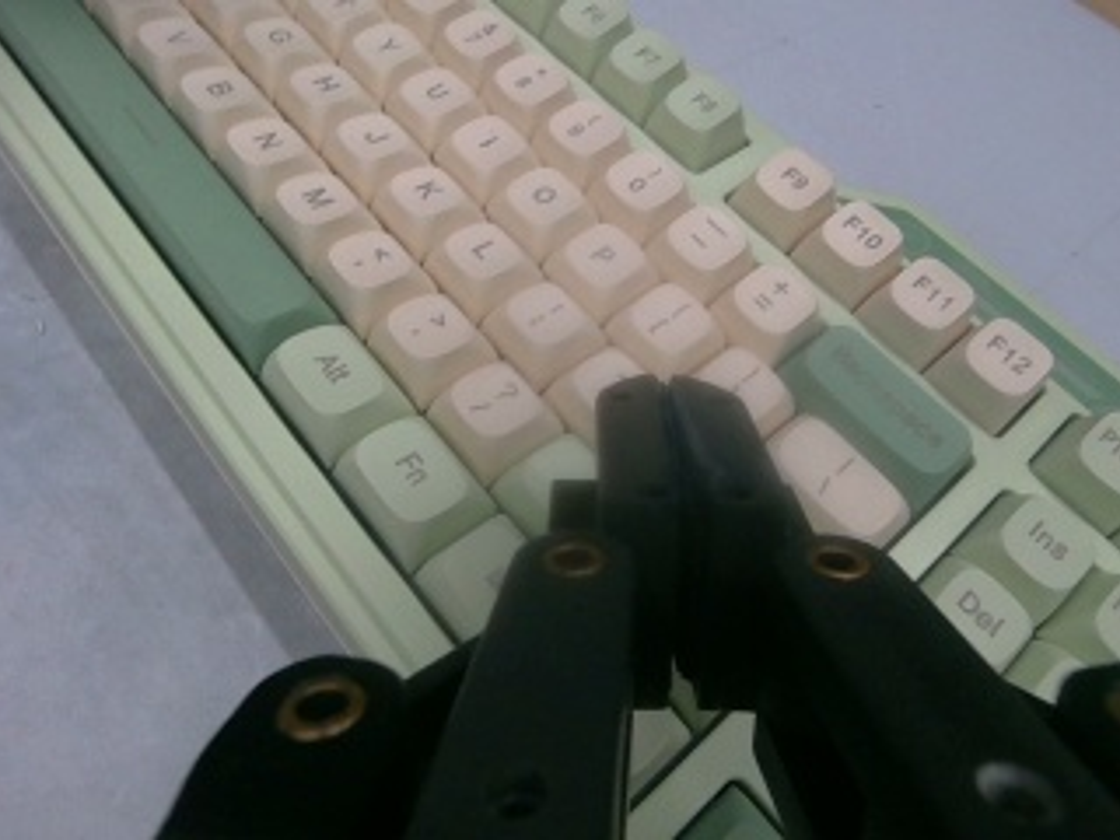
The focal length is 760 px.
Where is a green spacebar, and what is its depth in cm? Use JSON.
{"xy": [239, 271], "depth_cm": 13.6}
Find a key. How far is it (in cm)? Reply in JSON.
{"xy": [404, 477], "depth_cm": 12.1}
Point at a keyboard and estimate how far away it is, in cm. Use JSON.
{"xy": [428, 211], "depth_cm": 15.0}
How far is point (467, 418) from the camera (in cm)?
12.7
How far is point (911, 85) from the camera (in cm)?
26.5
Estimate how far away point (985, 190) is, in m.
0.241
